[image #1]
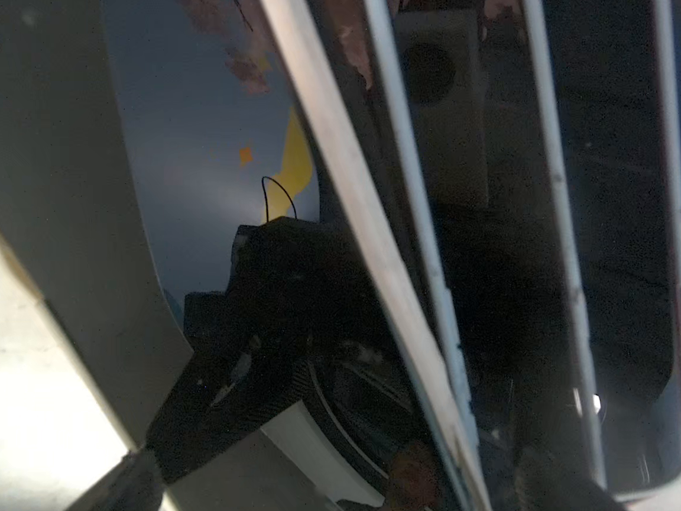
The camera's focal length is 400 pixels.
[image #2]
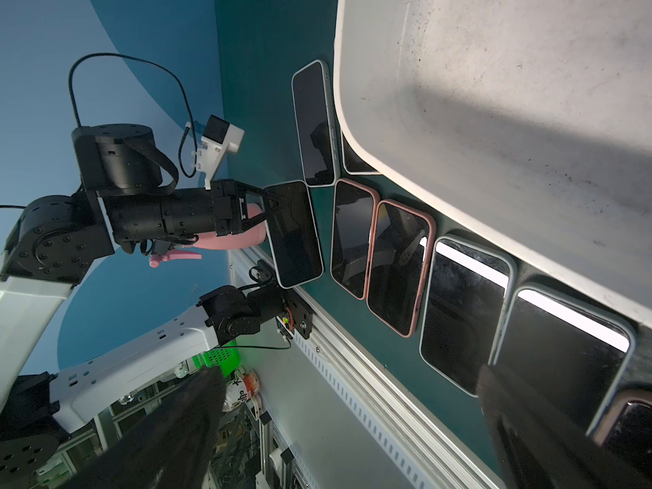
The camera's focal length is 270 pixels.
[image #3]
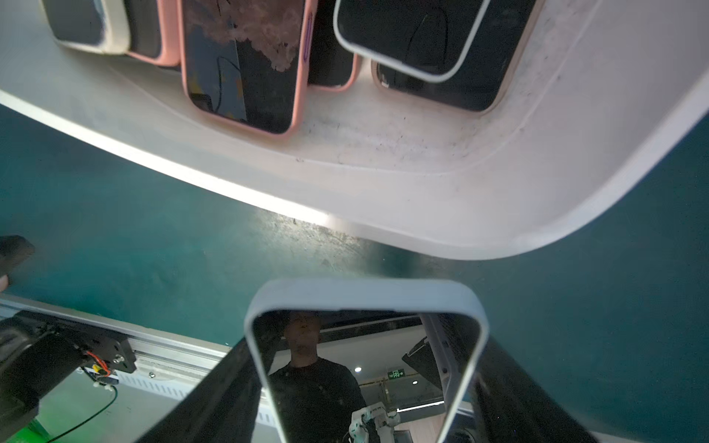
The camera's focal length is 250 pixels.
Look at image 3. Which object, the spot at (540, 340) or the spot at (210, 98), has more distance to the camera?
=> spot at (540, 340)
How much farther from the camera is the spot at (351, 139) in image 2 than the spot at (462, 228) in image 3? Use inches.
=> 4.5
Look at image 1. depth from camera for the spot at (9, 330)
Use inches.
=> 4.0
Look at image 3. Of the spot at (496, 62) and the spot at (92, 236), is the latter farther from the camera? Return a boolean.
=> true
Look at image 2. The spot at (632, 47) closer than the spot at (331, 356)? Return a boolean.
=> true
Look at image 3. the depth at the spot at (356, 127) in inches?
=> 6.7
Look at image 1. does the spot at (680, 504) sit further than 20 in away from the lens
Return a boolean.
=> false
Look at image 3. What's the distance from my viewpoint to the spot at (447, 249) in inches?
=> 4.2
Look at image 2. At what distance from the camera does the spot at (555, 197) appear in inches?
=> 7.2
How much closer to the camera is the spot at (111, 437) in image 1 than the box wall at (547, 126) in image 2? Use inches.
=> 2.7
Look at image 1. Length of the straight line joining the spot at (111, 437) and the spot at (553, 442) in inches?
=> 4.7
